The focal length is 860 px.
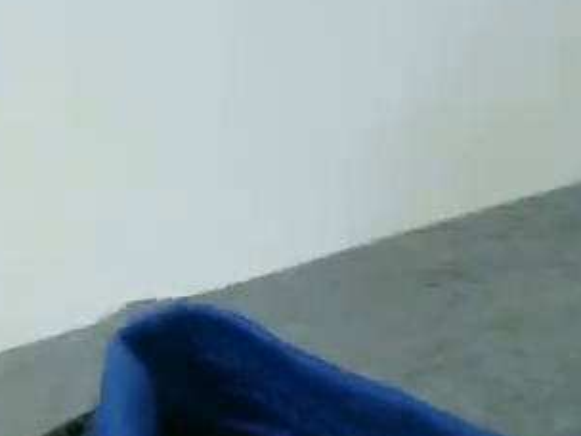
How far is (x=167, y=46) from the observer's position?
43.8cm

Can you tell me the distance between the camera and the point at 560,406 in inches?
16.60

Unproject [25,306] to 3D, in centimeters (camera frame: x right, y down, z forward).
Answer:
(-16.9, 5.6, 53.4)

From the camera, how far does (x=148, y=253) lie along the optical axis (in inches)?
20.74

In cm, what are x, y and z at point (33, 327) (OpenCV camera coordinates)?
(-16.8, 7.2, 54.9)

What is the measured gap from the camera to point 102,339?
1.769 ft

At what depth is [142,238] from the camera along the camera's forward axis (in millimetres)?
518

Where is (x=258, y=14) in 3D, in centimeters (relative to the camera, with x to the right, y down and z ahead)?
(-1.6, -10.0, 43.7)

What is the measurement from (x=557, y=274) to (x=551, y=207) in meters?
0.053

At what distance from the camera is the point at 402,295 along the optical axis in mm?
501

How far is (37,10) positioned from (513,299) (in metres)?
0.287

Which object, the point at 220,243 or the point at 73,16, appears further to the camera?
the point at 220,243

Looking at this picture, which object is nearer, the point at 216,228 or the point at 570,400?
the point at 570,400

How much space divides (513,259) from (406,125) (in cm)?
9.5

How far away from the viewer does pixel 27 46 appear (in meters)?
0.424

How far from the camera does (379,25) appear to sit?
0.455 meters

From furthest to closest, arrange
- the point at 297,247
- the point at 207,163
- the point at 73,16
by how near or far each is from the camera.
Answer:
the point at 297,247
the point at 207,163
the point at 73,16

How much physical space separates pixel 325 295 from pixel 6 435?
0.691 ft

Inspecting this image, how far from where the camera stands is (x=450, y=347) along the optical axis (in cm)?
46.4

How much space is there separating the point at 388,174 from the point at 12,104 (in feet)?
0.715

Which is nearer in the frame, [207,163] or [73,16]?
[73,16]

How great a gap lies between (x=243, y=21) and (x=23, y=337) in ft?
0.851

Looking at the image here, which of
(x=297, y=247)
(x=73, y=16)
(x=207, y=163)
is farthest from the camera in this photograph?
(x=297, y=247)
